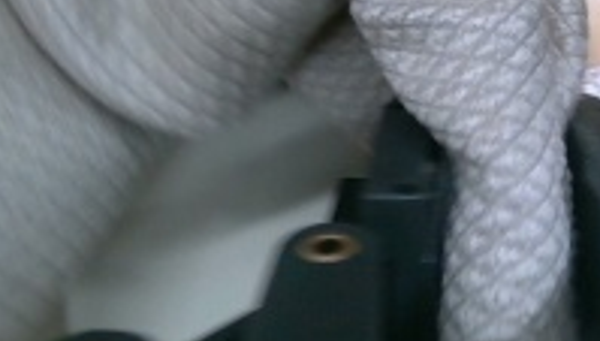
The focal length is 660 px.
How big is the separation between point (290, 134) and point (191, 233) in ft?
0.067

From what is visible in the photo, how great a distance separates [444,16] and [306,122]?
2.8cm

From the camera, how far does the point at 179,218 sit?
0.103 m

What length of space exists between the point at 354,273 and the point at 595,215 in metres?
0.030

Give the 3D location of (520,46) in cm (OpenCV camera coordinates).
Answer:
(2.9, -1.6, 8.2)

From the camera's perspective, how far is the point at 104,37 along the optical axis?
0.101m

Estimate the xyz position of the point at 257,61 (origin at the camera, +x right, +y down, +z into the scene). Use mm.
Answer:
(-6, -16, 100)

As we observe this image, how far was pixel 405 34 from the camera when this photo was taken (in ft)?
0.281

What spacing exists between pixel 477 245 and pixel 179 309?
0.146 feet

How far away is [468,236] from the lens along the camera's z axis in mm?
80

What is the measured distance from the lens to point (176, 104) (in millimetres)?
101

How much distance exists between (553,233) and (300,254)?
0.031 meters

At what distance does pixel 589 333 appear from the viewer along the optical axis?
0.077 m

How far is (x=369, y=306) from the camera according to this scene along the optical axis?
0.065 metres

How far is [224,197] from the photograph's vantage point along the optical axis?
0.334 ft

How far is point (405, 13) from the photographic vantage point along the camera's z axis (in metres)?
0.085

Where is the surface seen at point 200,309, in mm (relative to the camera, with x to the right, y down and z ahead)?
(-13, 19, 99)
